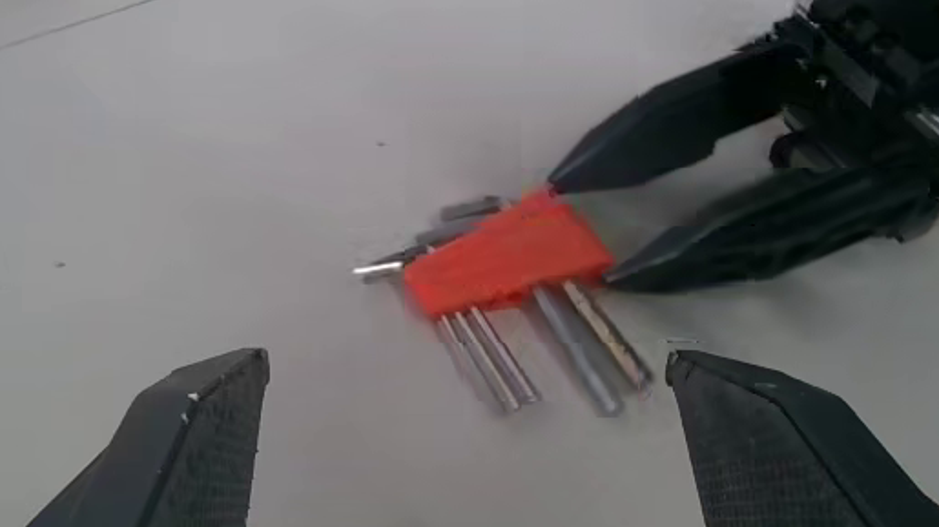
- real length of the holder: 50 mm
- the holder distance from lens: 179 mm
